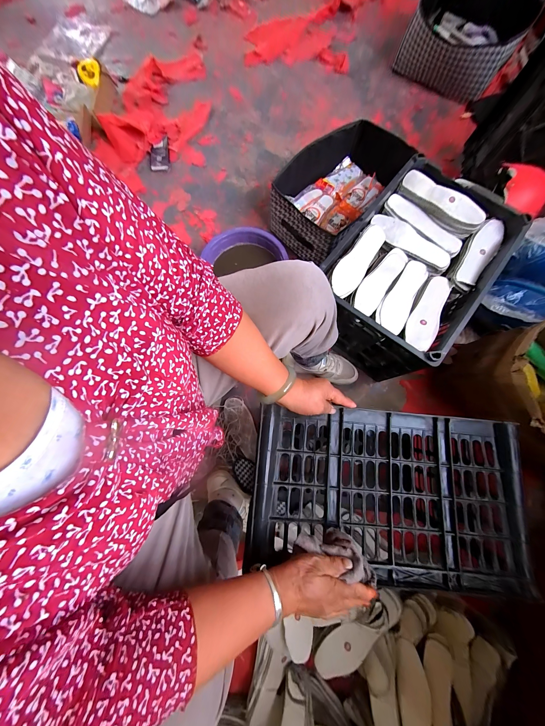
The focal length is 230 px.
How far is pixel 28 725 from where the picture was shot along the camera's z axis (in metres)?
0.151

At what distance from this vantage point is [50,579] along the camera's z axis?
15.6 centimetres

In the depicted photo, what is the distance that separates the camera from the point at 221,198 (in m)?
1.011

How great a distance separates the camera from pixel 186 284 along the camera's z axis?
252 mm

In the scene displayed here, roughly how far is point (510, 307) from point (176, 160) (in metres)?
1.383

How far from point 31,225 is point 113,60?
207.1 centimetres

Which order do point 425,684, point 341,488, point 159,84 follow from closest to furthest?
1. point 341,488
2. point 425,684
3. point 159,84

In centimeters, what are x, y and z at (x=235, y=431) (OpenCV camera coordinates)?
(-11.7, 21.9, 74.2)

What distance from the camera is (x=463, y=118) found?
94.7 cm

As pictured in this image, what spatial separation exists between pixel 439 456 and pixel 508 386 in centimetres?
30.1

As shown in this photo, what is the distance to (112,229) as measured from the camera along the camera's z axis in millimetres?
170

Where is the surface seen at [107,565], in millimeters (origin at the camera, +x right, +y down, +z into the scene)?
(-139, 170, 195)

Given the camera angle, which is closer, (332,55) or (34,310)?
(34,310)

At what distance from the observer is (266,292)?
0.337 m

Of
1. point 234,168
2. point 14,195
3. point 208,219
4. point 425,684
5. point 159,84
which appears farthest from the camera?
point 159,84

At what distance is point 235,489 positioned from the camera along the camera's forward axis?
2.189 ft

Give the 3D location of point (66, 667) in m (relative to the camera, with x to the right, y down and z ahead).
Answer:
(-0.159, 0.235, 0.179)

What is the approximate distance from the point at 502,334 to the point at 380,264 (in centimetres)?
39.6

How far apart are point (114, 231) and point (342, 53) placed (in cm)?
170.1

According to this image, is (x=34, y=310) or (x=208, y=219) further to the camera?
(x=208, y=219)

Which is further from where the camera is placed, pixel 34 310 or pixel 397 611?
pixel 397 611

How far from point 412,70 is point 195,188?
3.323ft

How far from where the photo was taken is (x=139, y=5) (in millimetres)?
1494
